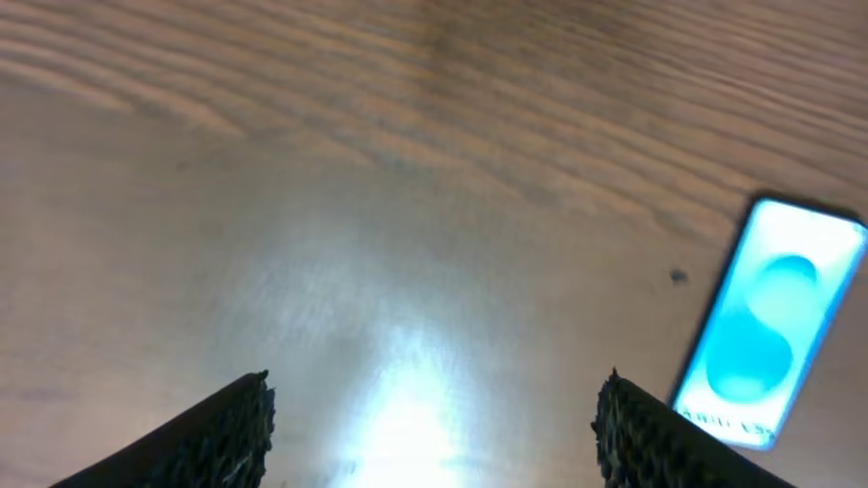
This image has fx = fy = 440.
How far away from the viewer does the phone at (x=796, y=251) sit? 10.4 inches
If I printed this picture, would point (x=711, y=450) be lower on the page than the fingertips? yes
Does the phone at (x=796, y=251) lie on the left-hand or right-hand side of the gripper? right
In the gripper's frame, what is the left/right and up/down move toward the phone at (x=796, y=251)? 8.6 inches to the right and 1.9 inches down
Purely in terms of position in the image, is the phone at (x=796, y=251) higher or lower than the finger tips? higher
